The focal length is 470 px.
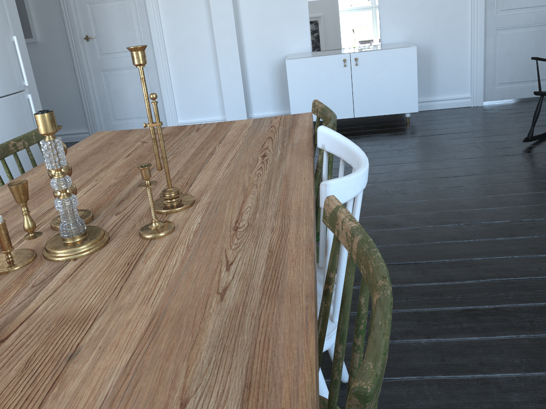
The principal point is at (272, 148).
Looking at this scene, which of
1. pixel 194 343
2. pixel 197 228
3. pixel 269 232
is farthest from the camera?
pixel 197 228

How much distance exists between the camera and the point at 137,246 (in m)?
1.01

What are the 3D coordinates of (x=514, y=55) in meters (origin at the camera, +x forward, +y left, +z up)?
(4.81, -2.47, 0.95)

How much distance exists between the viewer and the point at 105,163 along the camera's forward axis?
168 cm

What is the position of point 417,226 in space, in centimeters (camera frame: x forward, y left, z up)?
(247, -76, -41)

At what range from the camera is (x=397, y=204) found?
9.11 feet

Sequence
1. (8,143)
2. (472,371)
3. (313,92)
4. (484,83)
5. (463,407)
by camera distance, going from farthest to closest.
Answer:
1. (484,83)
2. (313,92)
3. (8,143)
4. (472,371)
5. (463,407)

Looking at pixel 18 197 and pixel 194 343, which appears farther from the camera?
pixel 18 197

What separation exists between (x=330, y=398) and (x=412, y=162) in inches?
110

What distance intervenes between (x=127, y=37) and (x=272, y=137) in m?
3.84

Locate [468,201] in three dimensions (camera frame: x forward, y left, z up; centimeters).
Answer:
(270, -113, -31)

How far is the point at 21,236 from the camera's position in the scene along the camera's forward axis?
113 cm

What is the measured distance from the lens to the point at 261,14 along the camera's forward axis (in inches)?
190

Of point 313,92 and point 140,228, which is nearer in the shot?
point 140,228

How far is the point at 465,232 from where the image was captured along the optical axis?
7.74 feet

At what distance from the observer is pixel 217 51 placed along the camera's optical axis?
15.7 feet

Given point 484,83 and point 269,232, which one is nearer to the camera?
point 269,232

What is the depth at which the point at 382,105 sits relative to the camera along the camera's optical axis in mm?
4445

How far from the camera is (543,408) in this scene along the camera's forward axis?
52.5 inches

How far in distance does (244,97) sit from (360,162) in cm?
389

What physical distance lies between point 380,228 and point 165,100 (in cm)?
331

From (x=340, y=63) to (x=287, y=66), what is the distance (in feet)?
1.61

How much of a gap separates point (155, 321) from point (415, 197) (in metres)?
2.34
